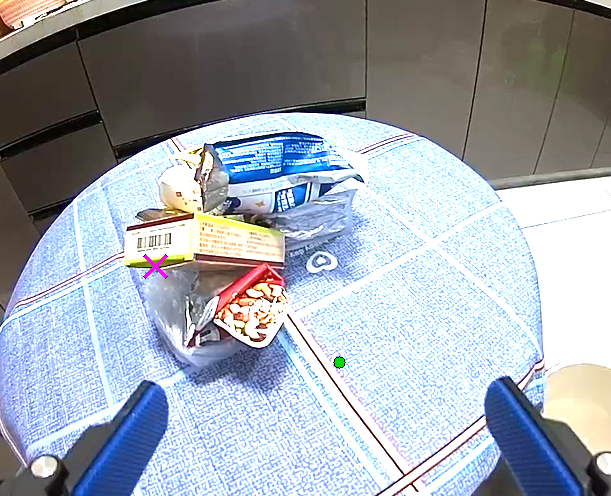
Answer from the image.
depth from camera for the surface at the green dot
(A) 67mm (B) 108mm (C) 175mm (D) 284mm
(D)
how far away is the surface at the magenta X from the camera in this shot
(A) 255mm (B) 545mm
(A)
